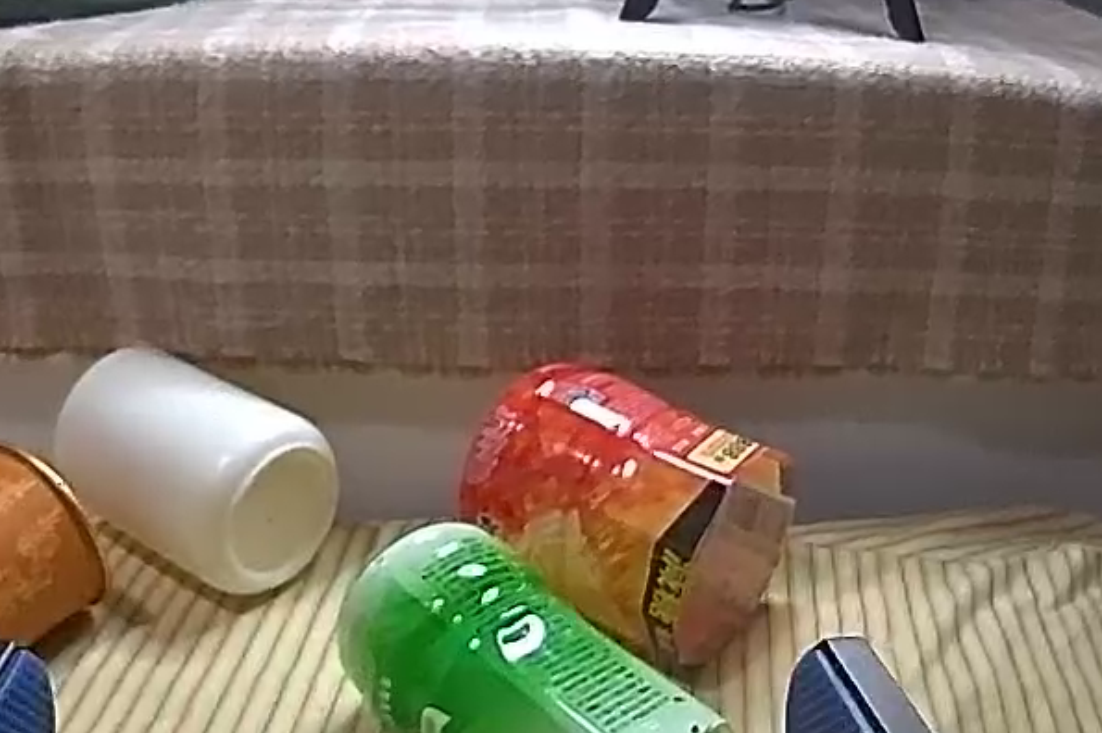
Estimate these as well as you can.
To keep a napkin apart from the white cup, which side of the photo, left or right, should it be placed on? Right.
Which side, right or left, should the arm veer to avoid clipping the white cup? Right.
